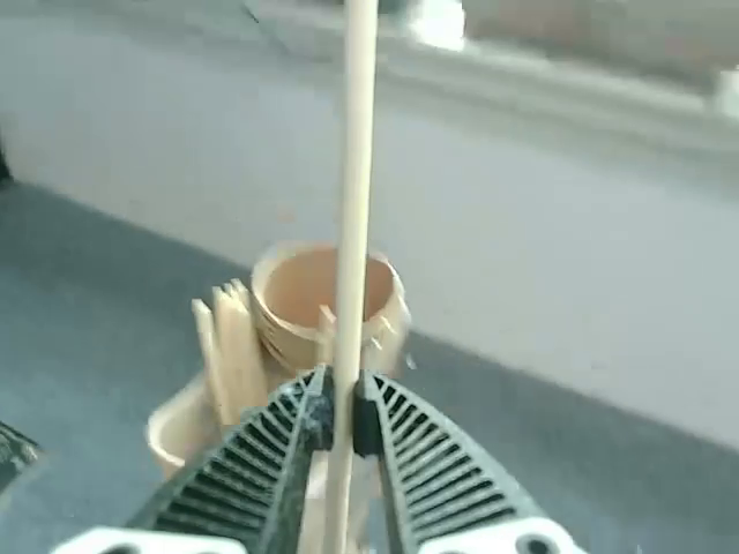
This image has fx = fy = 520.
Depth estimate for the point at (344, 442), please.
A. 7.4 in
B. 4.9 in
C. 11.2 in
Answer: B. 4.9 in
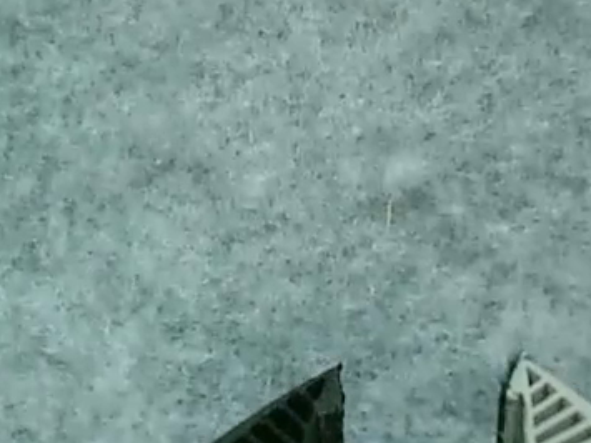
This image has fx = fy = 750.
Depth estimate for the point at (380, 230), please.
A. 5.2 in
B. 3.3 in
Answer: A. 5.2 in
